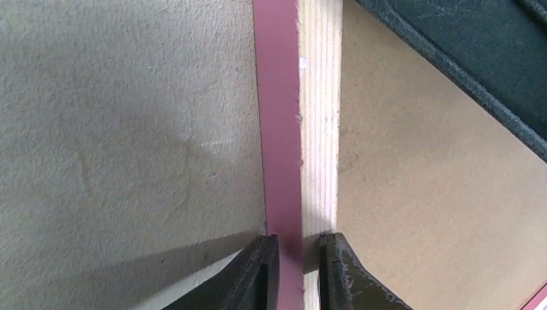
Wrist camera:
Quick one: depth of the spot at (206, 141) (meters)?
approx. 0.130 meters
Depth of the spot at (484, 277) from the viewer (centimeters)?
approx. 29.1 centimeters
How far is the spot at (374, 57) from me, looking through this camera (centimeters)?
approx. 15.2 centimeters
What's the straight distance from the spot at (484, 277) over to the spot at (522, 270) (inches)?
approx. 2.9 inches
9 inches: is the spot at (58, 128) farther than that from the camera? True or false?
false
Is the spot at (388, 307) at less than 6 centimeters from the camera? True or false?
false
